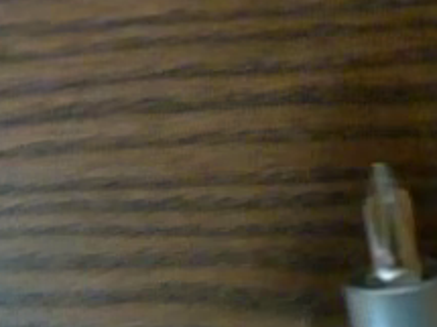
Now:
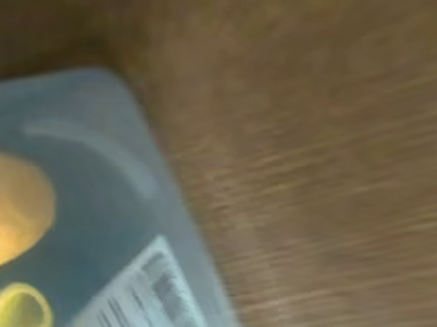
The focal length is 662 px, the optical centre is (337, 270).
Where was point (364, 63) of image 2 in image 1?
out of view
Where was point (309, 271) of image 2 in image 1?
out of view
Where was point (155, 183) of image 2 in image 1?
out of view
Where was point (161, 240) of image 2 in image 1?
out of view
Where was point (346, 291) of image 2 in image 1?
out of view
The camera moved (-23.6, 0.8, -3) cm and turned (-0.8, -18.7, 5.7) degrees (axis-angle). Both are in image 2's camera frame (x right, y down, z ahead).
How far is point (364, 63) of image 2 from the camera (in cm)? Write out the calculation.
Same point in image 1: out of view, so can't triangulate
Estimated depth ≈ 15.3 cm
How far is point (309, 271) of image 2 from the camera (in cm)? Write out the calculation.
Same point in image 1: out of view, so can't triangulate
Estimated depth ≈ 18.1 cm
